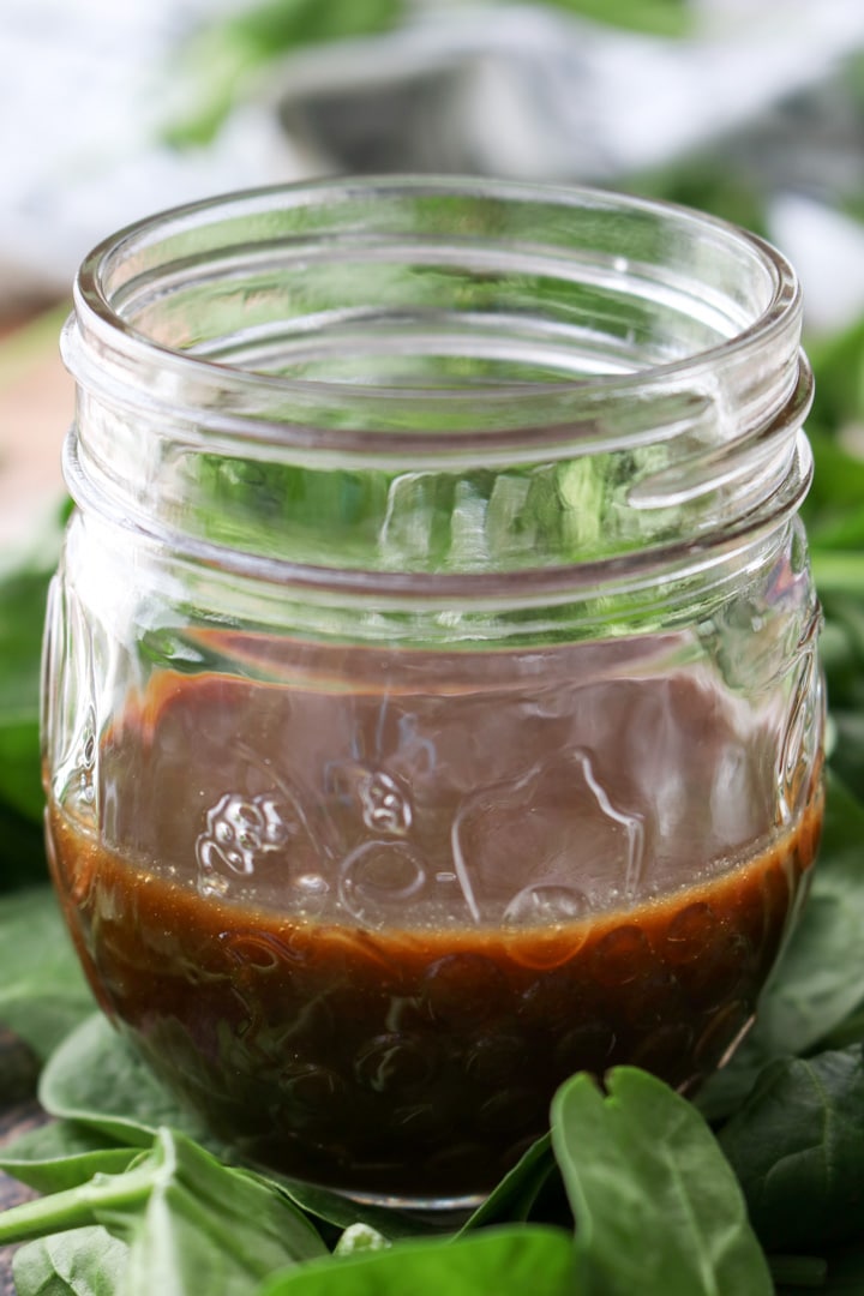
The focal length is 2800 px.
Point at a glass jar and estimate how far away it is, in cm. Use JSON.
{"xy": [433, 660], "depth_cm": 23.1}
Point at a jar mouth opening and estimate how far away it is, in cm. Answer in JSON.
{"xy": [427, 301], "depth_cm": 28.8}
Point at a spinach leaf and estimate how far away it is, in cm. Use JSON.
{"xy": [148, 1105], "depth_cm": 26.7}
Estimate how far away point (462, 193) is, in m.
0.277
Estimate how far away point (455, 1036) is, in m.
0.236
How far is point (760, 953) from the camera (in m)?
0.248
